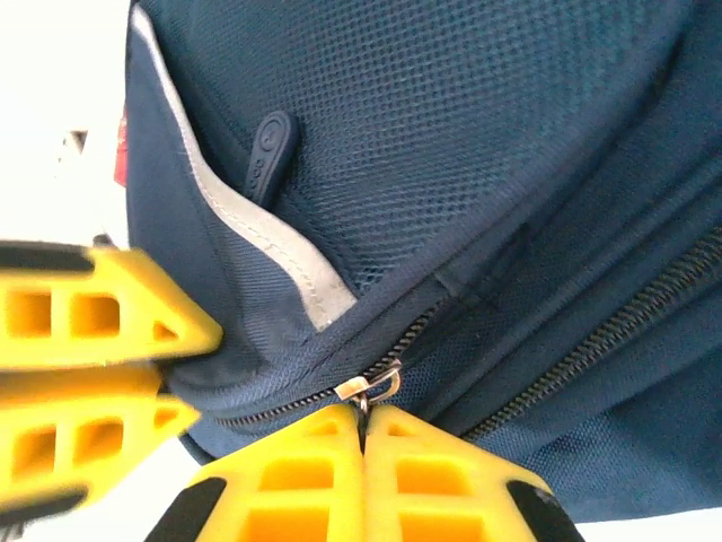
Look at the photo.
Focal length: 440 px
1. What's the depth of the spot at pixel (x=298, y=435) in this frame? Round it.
0.08 meters
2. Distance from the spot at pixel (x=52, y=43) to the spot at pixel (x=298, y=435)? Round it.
0.66 meters
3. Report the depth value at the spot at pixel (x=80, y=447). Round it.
0.10 meters
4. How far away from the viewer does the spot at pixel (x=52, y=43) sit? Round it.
0.53 meters
